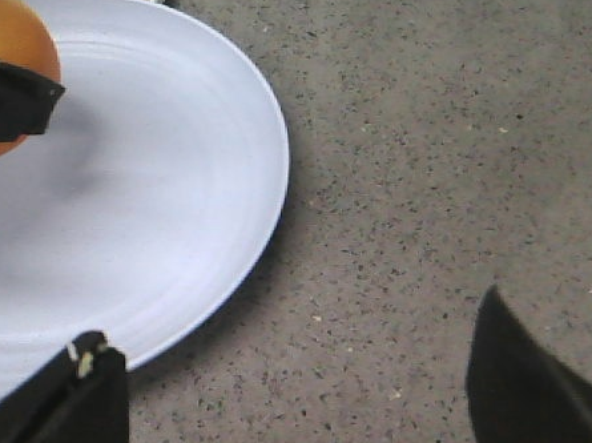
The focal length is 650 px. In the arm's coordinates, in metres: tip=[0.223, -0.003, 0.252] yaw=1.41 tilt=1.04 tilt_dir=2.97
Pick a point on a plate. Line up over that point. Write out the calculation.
Plate: at (120, 225)
Where the gripper would land: below the picture
Gap right in the picture ≈ -0.074 m
Gap up in the picture ≈ 0.128 m
Picture right, in the arm's axes = (cos(yaw), sin(yaw)) = (cos(1.41), sin(1.41)) = (0.160, 0.987)
Picture up, in the arm's axes = (-sin(yaw), cos(yaw)) = (-0.987, 0.160)
Move = gap right × picture right + gap up × picture up = -0.074 × (0.160, 0.987) + 0.128 × (-0.987, 0.160) = (-0.138, -0.053) m
New position = tip + move = (0.223, -0.003) + (-0.138, -0.053) = (0.085, -0.056) m
Length of the move = √((-0.138)² + (-0.053)²) = 0.148 m
Lined up before moving (within 0.02 m)? 0.148 ≥ 0.02, so no
